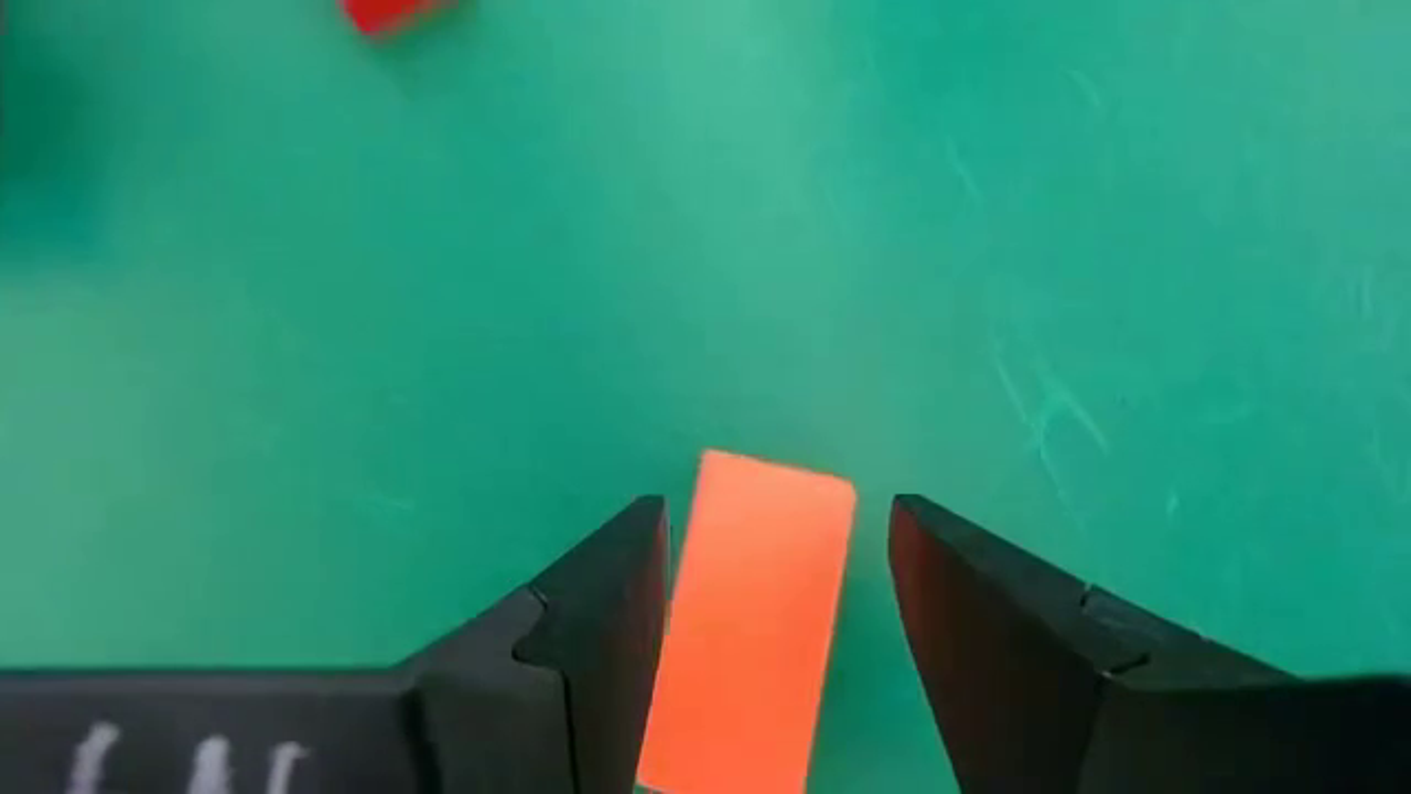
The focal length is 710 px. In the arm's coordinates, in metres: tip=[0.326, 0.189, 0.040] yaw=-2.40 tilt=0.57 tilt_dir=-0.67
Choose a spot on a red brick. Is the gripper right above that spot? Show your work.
Red brick: at (750, 594)
Going straight down, the gripper lands at: (782, 526)
Offset right in the image ≈ -0.007 m
Offset up in the image ≈ -0.013 m
Image right, in the arm's axes = (cos(yaw), sin(yaw)) = (cos(-2.40), sin(-2.40)) = (-0.737, -0.675)
Image up, in the arm's axes = (-sin(yaw), cos(yaw)) = (0.675, -0.737)
Move = offset right * image right + offset up * image up = -0.007 * (-0.737, -0.675) + (-0.013) * (0.675, -0.737) = (-0.004, 0.014) m
Target = tip + move = (0.326, 0.189) + (-0.004, 0.014) = (0.322, 0.203) m
Length of the move = sqrt((-0.004)^2 + 0.014^2) = 0.015 m
Lined up (within 0.02 m)? 0.015 < 0.02, so yes
